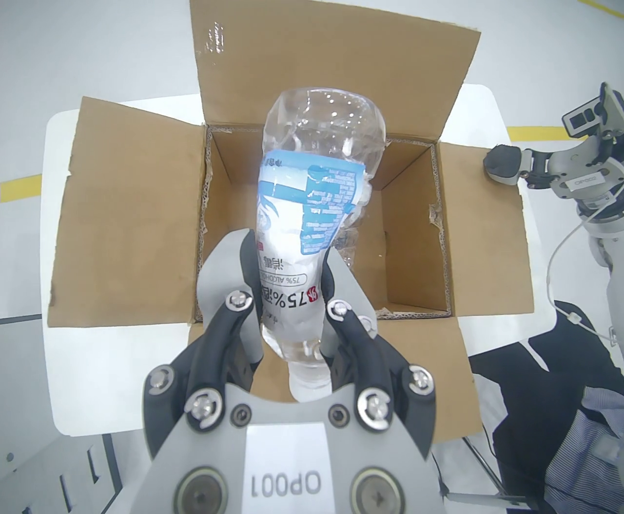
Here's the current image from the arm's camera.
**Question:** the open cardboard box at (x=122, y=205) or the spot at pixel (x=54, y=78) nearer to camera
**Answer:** The open cardboard box at (x=122, y=205)

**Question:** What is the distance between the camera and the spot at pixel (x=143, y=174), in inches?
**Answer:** 9.3 in

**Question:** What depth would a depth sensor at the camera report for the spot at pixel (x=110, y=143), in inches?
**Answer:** 8.8 in

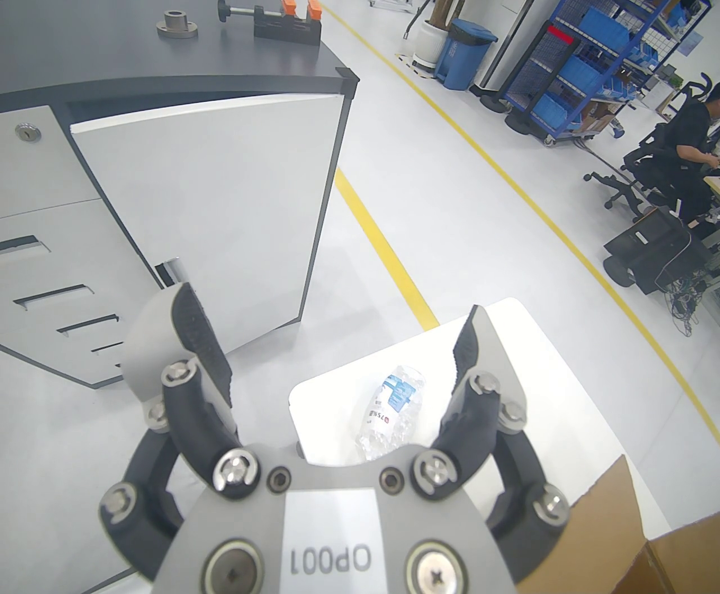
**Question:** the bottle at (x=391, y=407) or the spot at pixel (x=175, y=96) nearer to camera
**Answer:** The spot at pixel (x=175, y=96)

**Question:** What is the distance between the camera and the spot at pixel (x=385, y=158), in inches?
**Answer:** 74.7 in

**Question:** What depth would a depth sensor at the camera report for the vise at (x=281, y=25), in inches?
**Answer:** 14.3 in

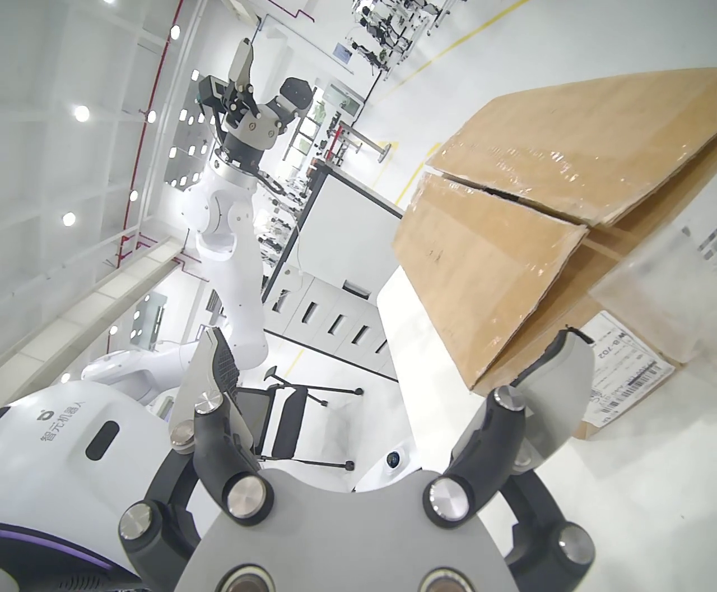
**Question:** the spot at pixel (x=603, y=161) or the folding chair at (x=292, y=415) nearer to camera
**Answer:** The spot at pixel (x=603, y=161)

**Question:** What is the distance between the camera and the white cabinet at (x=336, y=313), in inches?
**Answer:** 46.9 in

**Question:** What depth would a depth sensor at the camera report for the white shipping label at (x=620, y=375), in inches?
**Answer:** 7.3 in

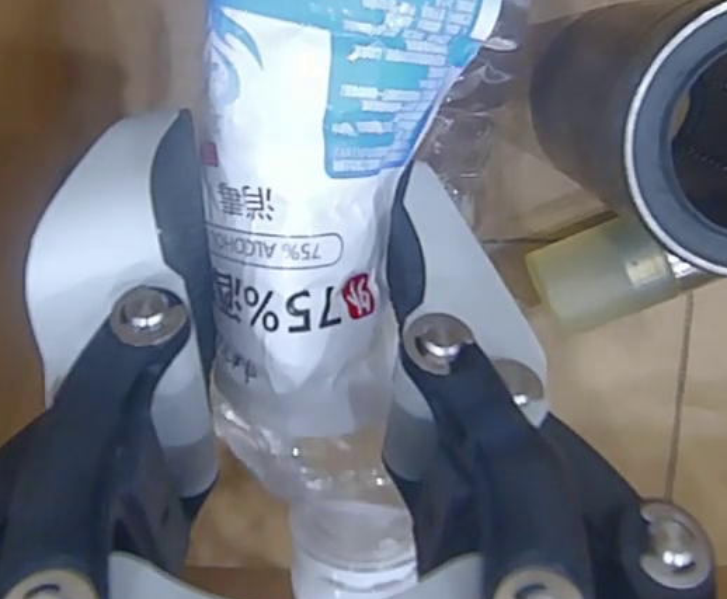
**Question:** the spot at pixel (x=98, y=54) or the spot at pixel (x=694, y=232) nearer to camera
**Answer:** The spot at pixel (x=694, y=232)

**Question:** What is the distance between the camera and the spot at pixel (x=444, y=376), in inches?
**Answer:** 3.5 in

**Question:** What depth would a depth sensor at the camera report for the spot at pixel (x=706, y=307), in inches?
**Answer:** 8.0 in

